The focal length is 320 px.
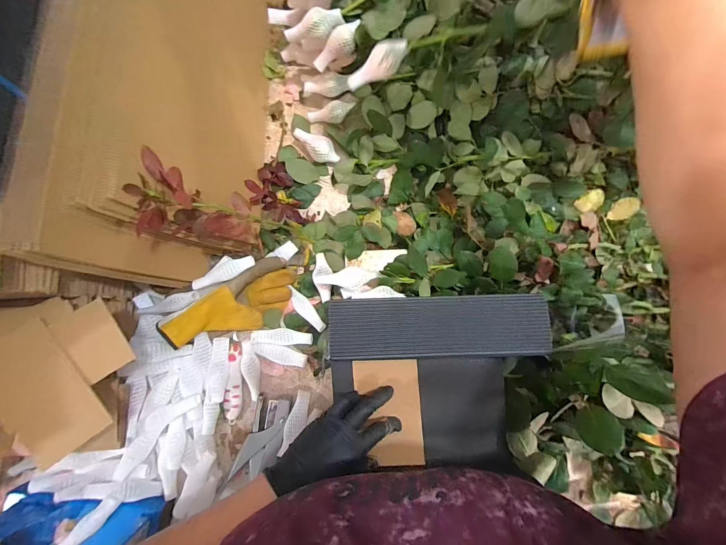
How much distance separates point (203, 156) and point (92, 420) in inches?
13.60

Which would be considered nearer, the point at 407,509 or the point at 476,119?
the point at 407,509

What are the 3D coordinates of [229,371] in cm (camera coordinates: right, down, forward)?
(-19.6, 14.6, 47.0)

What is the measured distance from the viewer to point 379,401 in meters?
0.367

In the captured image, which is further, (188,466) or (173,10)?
(188,466)

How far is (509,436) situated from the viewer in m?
0.381

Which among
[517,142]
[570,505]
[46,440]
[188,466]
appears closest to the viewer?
[570,505]

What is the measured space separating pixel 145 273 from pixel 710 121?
1.839 feet

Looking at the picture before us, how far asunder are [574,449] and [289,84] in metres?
0.711

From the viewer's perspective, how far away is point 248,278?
1.493 ft

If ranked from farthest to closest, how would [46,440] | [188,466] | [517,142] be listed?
1. [517,142]
2. [188,466]
3. [46,440]

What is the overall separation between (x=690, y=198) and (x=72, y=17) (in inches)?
21.97

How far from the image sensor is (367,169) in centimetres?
51.9

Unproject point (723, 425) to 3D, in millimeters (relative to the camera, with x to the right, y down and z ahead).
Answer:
(181, 77, 160)

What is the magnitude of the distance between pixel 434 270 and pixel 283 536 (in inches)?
13.58

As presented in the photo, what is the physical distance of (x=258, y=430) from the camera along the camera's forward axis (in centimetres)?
45.8

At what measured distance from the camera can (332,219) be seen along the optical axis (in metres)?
0.515

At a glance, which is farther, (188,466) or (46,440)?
(188,466)

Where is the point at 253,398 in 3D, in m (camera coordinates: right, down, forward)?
(-0.165, 0.190, 0.481)

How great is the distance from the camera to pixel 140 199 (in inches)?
13.59

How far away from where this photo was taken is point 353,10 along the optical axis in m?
0.435

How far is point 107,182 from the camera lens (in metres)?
0.316

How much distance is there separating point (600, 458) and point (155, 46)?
781mm
